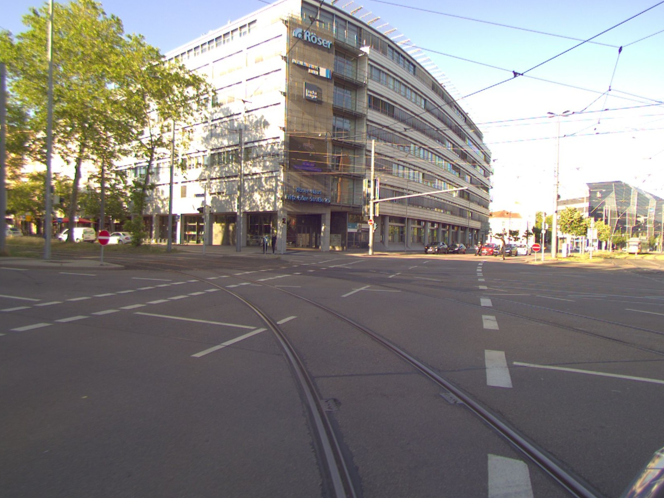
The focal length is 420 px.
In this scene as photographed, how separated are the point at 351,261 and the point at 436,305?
15.8m

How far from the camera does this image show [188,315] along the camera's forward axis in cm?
764

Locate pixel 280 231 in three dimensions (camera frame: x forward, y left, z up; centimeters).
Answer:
(4130, 509, 170)

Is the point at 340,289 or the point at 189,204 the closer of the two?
the point at 340,289

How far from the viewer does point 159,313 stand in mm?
7757

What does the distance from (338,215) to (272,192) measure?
9.50 m

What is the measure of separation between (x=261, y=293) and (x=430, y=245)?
138 feet

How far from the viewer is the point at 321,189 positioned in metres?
42.0

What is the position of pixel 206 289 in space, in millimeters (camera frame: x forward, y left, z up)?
(11096, 3322, -1020)

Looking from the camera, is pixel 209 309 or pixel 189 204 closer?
pixel 209 309

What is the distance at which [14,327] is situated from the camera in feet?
21.2

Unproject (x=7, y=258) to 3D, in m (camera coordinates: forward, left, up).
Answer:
(19.19, 14.84, -0.39)

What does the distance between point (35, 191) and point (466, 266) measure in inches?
2910

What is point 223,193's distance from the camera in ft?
153

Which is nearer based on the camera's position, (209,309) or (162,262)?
(209,309)

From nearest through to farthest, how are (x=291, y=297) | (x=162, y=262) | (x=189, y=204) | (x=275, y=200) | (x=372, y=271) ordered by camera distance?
(x=291, y=297), (x=372, y=271), (x=162, y=262), (x=275, y=200), (x=189, y=204)

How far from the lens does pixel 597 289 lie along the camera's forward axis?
1375 centimetres

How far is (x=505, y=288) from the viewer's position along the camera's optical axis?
523 inches

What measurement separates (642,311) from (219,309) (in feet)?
29.7

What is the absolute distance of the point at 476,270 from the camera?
20.6 metres

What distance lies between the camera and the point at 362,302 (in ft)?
30.9

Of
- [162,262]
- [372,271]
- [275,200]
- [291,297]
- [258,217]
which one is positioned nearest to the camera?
[291,297]

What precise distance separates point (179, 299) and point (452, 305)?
6.14 m
